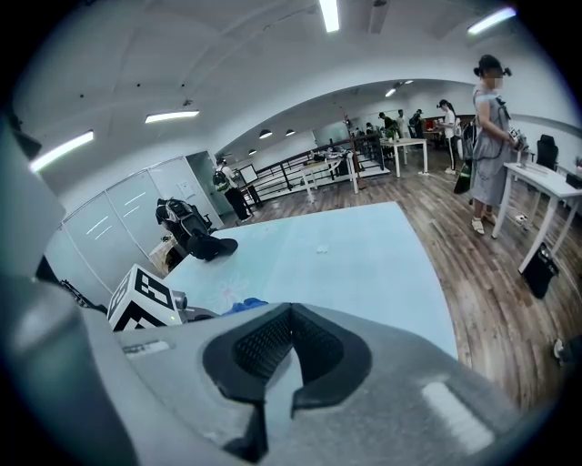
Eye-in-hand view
From where this photo was taken, how far away is the point at (329, 249)?
(a) 0.96 m
(b) 0.26 m
(c) 0.62 m
(d) 0.40 m
-> d
Need depth of the point at (167, 271) from the camera.
(a) 4.04 m
(b) 2.01 m
-> b
Taking the point at (393, 305) as the closer one, how much farther is the point at (174, 179)?
(a) 2.37 m
(b) 0.45 m
(c) 1.37 m
(d) 0.79 m
-> a
How far away does the point at (231, 223) sit from the point where this was shot?
(a) 2.00 m
(b) 1.10 m
(c) 3.64 m
(d) 0.60 m
-> c
distance camera the point at (195, 265)
(a) 1.14 m
(b) 0.62 m
(c) 0.34 m
-> b
Tell me how far into the scene the point at (223, 218) sits, measured from the camera.
(a) 1.05 m
(b) 2.13 m
(c) 4.32 m
-> c
Could you tell me how far apart the point at (329, 249) and the point at (174, 179) really are?
(a) 2.08 m
(b) 1.10 m
(c) 3.95 m
(d) 7.51 m
-> c
